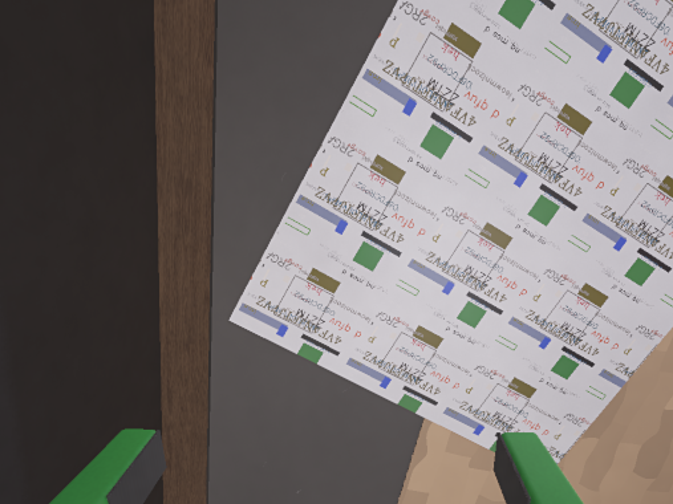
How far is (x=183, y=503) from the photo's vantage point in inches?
42.39

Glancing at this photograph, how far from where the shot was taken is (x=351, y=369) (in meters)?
0.21

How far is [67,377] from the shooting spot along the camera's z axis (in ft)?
2.15

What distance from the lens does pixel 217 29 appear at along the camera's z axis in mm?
184

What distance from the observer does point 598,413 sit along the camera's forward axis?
0.21m

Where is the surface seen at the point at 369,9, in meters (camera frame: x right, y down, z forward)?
(0.015, -0.104, 0.178)

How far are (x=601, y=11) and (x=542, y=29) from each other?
27mm

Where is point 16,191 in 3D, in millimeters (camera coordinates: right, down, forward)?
(-391, -72, 535)

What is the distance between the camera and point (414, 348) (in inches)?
8.27

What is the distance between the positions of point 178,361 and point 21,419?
0.42 metres

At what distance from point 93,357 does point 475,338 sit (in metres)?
0.72

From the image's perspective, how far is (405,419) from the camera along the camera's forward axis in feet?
0.73

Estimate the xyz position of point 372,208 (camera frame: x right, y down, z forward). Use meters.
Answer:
(0.018, -0.020, 0.195)

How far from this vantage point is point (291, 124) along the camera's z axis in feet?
0.62

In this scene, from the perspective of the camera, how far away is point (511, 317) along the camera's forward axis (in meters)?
0.20

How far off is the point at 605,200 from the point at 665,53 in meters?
0.07
